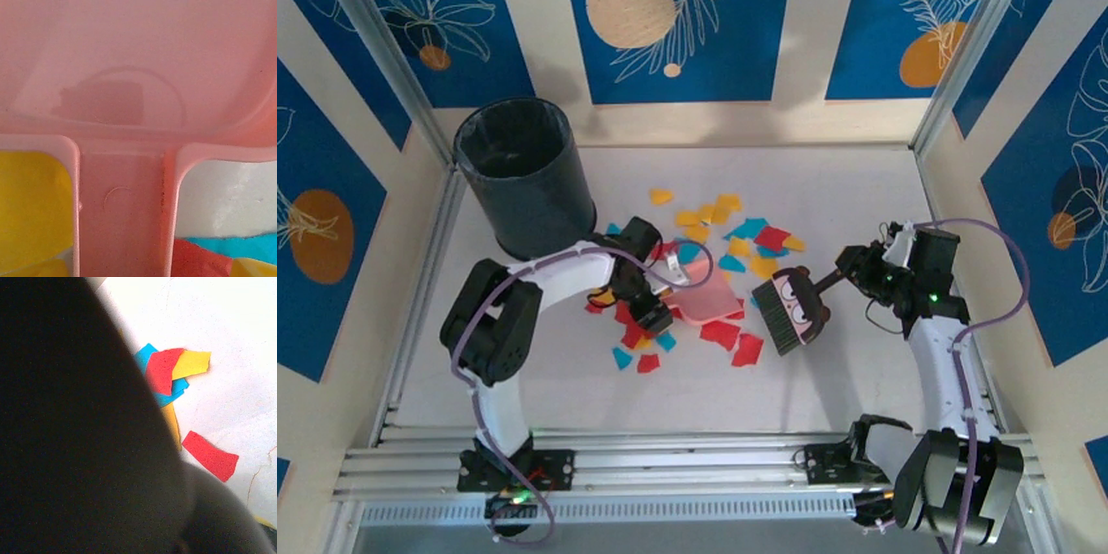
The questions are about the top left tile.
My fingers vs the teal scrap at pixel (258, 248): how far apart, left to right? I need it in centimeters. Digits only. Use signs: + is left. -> -4.5
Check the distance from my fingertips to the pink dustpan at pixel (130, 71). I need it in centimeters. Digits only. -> 7.0
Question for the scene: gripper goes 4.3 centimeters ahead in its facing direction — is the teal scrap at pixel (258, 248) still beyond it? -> No.
